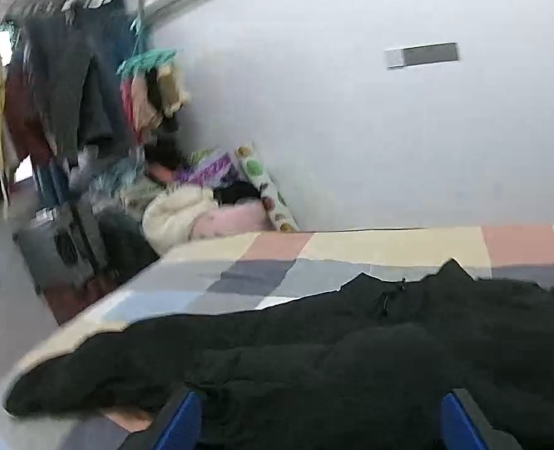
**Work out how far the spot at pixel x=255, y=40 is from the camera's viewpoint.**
193.0 cm

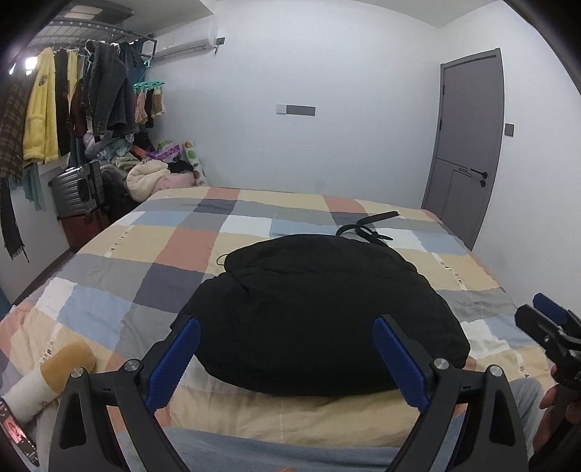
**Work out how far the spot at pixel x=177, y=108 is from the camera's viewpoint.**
167.2 cm

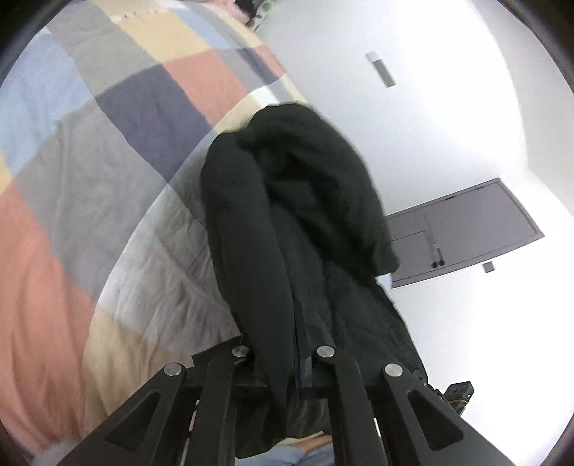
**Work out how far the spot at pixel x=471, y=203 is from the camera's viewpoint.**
152.1 cm

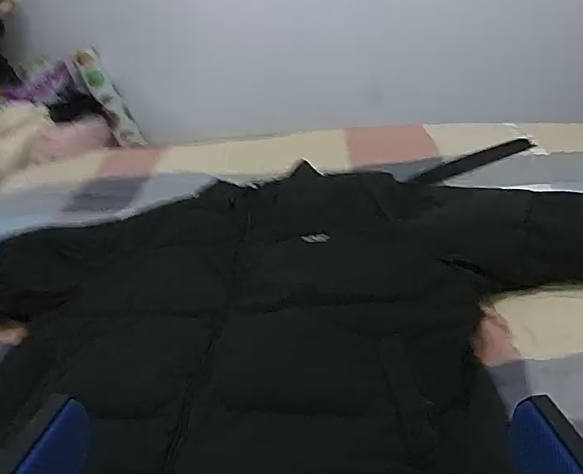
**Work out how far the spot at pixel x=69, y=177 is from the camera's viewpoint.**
121.9 cm

